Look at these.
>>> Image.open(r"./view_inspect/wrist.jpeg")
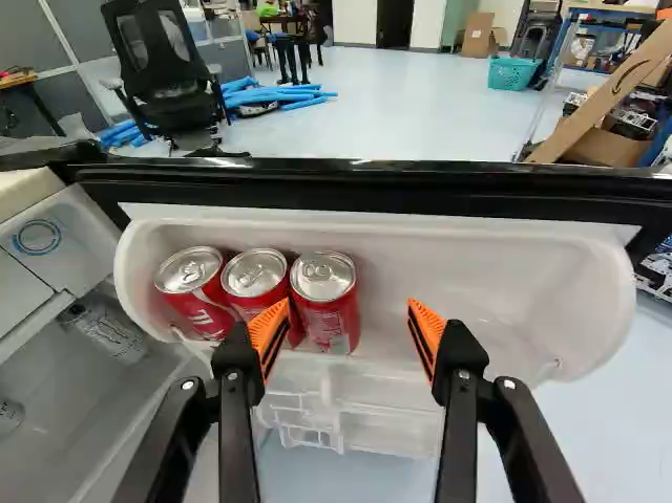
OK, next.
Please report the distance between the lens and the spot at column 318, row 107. around 290.2 centimeters
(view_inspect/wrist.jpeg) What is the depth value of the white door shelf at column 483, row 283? around 22.4 centimeters
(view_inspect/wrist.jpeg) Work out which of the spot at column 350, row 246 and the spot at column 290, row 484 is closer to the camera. the spot at column 350, row 246
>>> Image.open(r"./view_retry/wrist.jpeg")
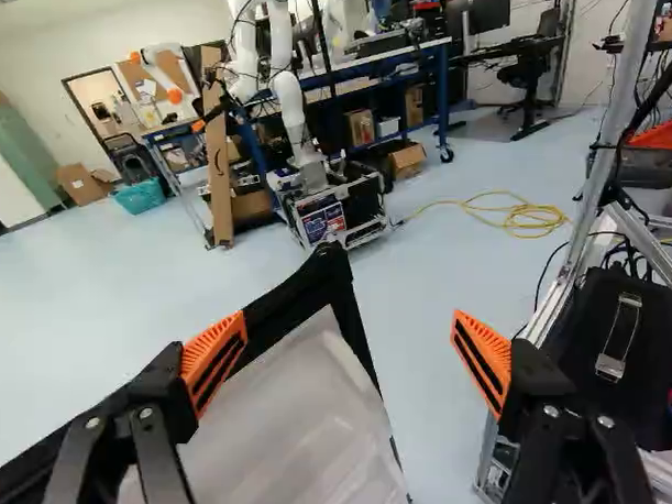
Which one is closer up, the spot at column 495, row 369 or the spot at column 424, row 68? the spot at column 495, row 369
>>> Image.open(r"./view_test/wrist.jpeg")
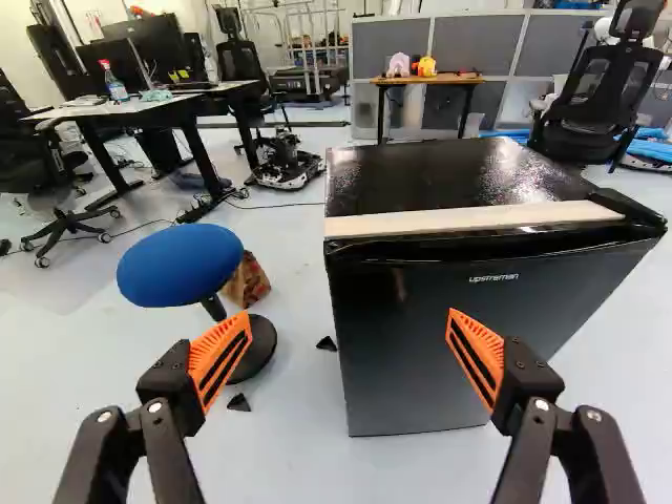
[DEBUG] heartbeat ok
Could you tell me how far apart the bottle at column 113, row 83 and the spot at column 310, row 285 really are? around 162.7 centimeters
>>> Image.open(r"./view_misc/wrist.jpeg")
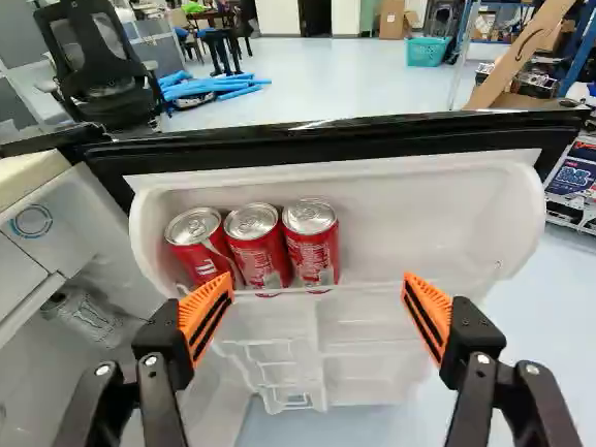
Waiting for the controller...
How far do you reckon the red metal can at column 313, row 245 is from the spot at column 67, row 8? around 178.0 centimeters
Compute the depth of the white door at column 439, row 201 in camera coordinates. around 25.7 centimeters
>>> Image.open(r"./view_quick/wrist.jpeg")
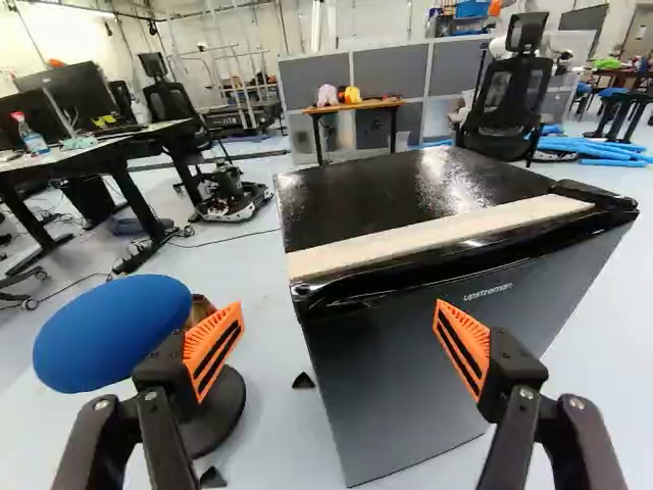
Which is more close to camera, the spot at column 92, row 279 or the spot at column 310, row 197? the spot at column 310, row 197
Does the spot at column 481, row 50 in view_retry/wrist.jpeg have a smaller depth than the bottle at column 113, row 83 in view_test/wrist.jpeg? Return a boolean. false
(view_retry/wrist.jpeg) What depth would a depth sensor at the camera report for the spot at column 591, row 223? around 38.8 centimeters
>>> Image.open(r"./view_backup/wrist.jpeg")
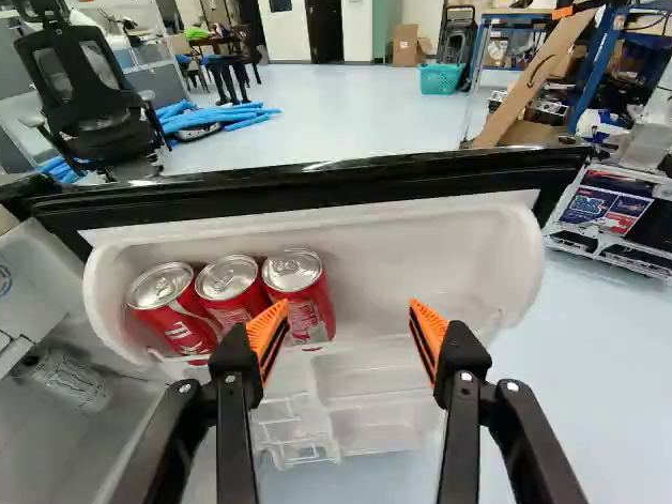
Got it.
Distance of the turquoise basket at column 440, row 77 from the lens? around 335.2 centimeters
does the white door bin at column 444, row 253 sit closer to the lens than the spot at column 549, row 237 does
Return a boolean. true
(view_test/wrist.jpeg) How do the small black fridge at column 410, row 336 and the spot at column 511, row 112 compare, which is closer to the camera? the small black fridge at column 410, row 336
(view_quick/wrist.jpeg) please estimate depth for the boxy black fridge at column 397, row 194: around 40.4 centimeters
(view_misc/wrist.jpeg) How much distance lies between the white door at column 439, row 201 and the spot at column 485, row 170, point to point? around 5.0 centimeters
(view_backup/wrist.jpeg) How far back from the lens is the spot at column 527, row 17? around 300.5 centimeters
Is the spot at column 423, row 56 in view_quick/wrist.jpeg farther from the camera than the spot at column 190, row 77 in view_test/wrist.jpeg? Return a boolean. true
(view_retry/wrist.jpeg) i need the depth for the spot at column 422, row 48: around 203.6 centimeters
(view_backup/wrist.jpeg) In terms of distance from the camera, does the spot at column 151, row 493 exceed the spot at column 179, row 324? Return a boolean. false
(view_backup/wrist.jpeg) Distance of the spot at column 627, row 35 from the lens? around 109.6 centimeters
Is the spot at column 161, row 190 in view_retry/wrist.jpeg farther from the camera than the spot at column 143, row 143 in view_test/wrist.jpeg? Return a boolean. true
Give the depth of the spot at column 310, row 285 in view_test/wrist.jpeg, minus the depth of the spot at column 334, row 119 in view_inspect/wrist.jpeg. -126.0 centimeters
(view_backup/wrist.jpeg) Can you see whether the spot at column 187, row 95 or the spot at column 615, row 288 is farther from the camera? the spot at column 187, row 95
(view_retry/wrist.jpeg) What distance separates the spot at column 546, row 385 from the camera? around 10.3 centimeters
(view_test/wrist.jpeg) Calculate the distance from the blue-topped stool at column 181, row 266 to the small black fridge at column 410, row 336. around 56.4 centimeters
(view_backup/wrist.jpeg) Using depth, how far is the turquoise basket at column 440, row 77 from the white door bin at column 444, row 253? around 404.8 centimeters
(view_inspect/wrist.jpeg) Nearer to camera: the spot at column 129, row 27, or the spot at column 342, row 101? the spot at column 129, row 27
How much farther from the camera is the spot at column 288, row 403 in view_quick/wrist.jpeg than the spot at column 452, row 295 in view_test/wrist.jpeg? 51.2 centimeters
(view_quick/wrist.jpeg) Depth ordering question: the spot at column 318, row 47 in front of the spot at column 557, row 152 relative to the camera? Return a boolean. false
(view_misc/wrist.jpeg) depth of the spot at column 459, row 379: around 10.9 centimeters
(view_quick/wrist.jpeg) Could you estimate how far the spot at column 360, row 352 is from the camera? around 30.6 centimeters
